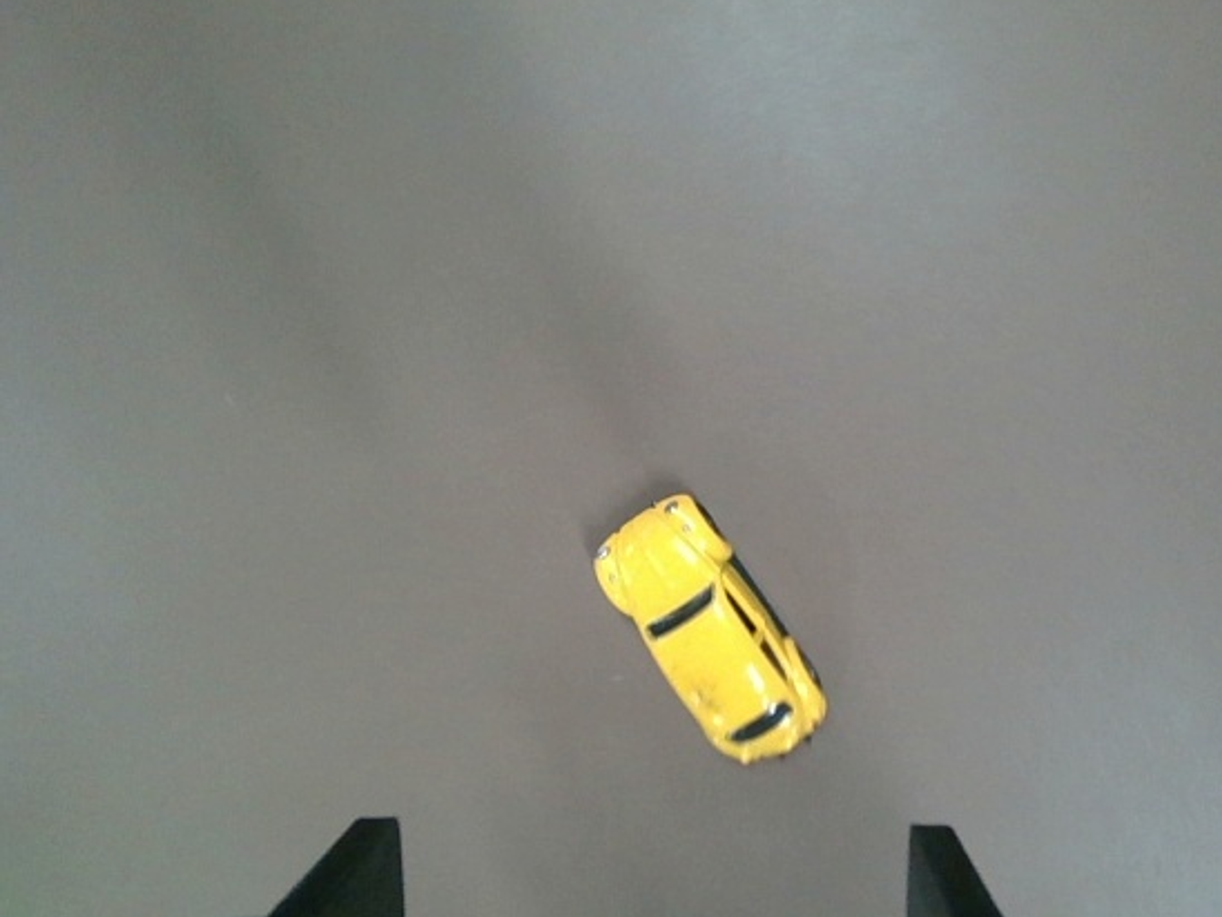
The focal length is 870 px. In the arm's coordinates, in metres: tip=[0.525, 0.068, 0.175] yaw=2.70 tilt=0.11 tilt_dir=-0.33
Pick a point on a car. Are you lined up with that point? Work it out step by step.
Car: pixel (708, 628)
Where the gripper would land: (726, 647)
Offset right in the picture: about -0.006 m
Offset up in the picture: about 0.007 m
Picture right, in the arm's axes = (cos(yaw), sin(yaw)) = (cos(2.70), sin(2.70)) = (-0.904, 0.427)
Picture up, in the arm's axes = (-sin(yaw), cos(yaw)) = (-0.427, -0.904)
Move = offset right * picture right + offset up * picture up = -0.006 * (-0.904, 0.427) + 0.007 * (-0.427, -0.904) = (0.002, -0.009) m
Goal = tip + move = (0.525, 0.068) + (0.002, -0.009) = (0.527, 0.059) m
Distance to move = sqrt(0.002^2 + (-0.009)^2) = 0.009 m
Lined up (within 0.02 m)? 0.009 < 0.02, so yes
